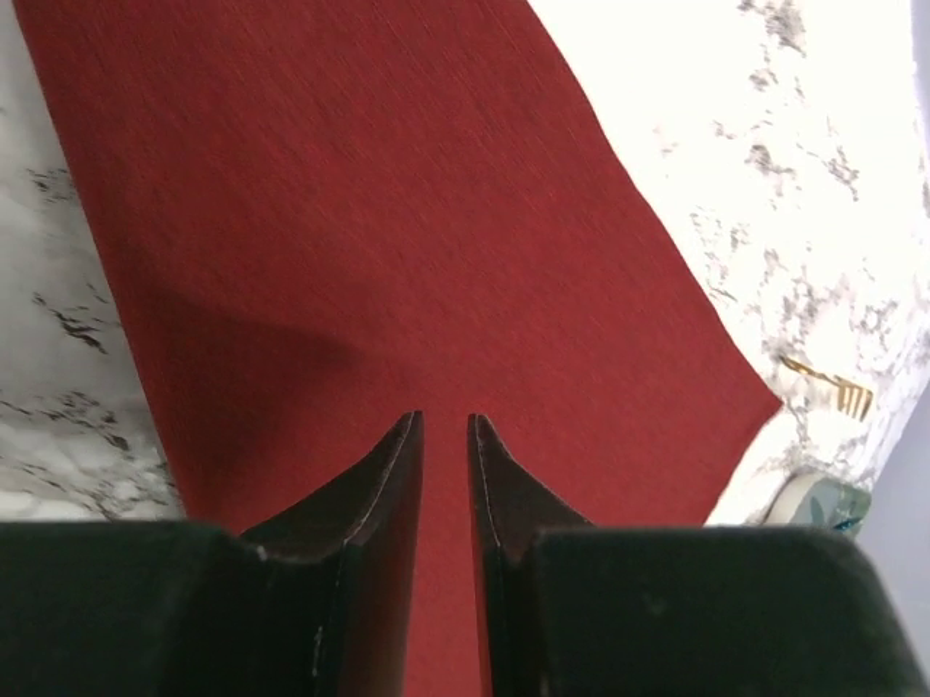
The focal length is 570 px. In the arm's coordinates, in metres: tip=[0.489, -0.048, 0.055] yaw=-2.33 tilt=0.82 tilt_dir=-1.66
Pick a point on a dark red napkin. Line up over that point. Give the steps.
Dark red napkin: pixel (366, 211)
Where the gripper would land: (372, 381)
Error right in the picture ≈ 0.001 m
Error up in the picture ≈ 0.052 m
Picture right, in the arm's axes = (cos(yaw), sin(yaw)) = (cos(-2.33), sin(-2.33)) = (-0.688, -0.725)
Picture up, in the arm's axes = (-sin(yaw), cos(yaw)) = (0.725, -0.688)
Move = error right × picture right + error up × picture up = 0.001 × (-0.688, -0.725) + 0.052 × (0.725, -0.688) = (0.037, -0.037) m
New position = tip + move = (0.489, -0.048) + (0.037, -0.037) = (0.526, -0.085) m
Length of the move = √(0.037² + (-0.037)²) = 0.052 m
Already lined up (within 0.02 m)? 0.052 ≥ 0.02, so no
